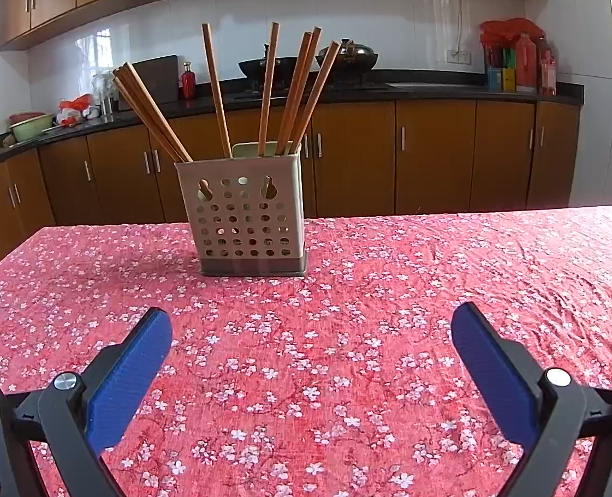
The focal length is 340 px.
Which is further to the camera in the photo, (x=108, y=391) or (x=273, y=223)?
(x=273, y=223)

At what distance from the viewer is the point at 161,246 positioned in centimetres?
46.4

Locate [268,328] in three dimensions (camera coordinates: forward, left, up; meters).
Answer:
(0.308, 0.034, -0.075)

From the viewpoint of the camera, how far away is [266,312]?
1.076 ft

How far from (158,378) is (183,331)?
6.2 cm

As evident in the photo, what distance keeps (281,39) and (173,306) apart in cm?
180.6

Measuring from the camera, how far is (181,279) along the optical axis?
388mm

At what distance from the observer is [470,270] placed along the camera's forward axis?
0.36 metres

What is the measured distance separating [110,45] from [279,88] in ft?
4.12

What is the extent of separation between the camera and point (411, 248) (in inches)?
16.60

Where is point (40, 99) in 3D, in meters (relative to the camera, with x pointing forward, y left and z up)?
(1.711, 1.969, 1.015)

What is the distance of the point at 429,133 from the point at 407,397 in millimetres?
1405

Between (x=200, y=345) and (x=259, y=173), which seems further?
(x=259, y=173)

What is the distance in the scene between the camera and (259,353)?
28.1cm

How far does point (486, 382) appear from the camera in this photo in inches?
3.26

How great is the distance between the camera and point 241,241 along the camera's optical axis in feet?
1.21

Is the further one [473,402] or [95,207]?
[95,207]

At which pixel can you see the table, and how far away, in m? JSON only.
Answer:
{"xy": [527, 298], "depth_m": 0.302}

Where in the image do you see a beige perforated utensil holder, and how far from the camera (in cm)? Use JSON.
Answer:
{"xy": [247, 217], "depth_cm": 35.4}
